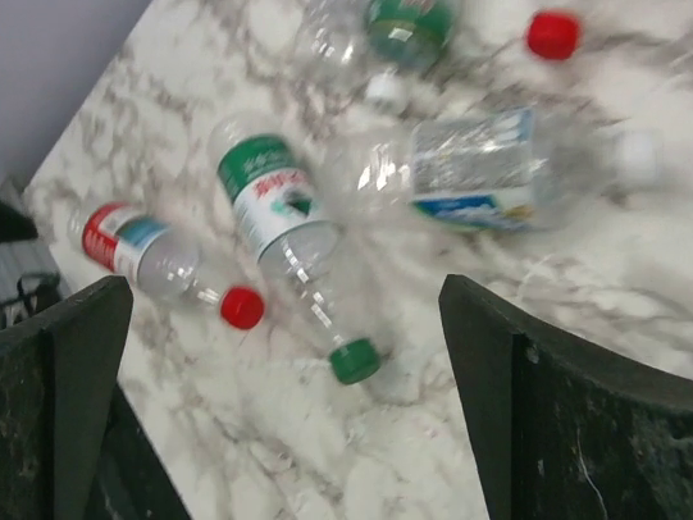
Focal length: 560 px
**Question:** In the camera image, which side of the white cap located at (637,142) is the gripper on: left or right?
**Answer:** left

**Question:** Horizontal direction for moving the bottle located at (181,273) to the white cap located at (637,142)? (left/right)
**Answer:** right

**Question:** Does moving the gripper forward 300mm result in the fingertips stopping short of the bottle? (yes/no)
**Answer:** No

